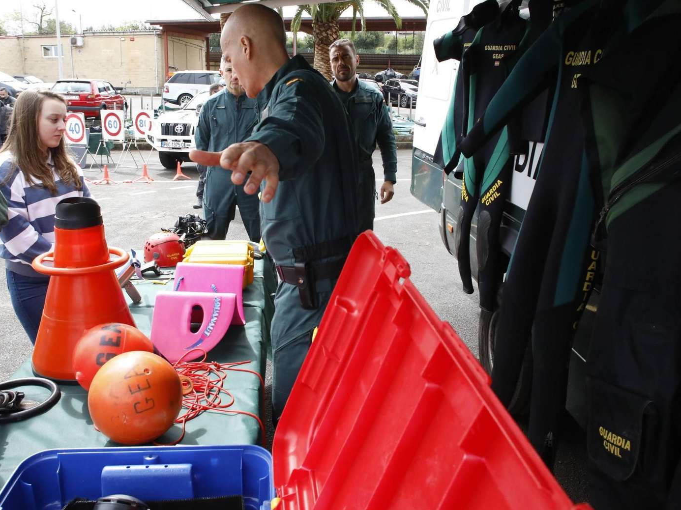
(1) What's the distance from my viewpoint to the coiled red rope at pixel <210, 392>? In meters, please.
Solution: 1.64 m.
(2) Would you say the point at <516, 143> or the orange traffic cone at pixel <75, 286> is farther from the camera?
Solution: The point at <516, 143>.
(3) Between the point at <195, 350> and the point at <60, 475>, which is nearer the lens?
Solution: The point at <60, 475>.
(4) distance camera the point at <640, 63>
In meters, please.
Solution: 1.27 m.
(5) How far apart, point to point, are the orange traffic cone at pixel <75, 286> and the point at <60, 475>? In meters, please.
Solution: 0.52 m.
